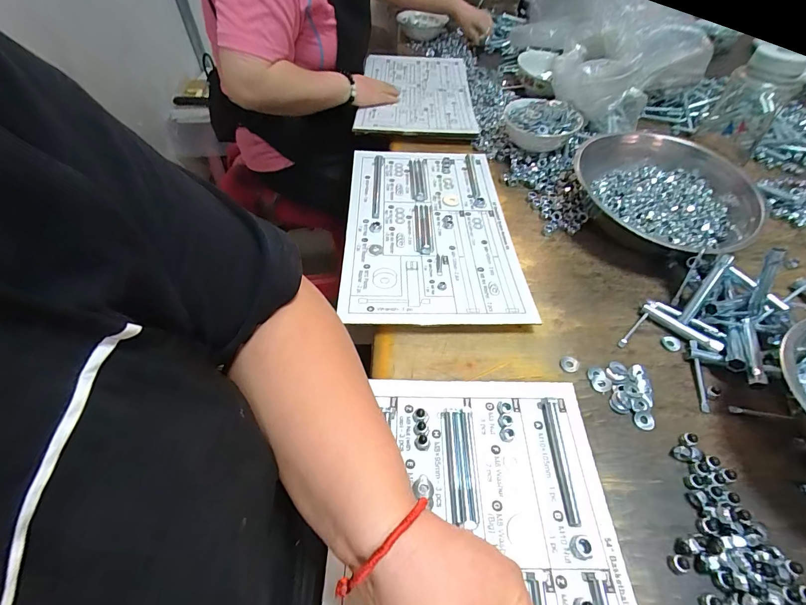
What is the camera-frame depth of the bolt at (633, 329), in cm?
45.6
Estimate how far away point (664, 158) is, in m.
0.540
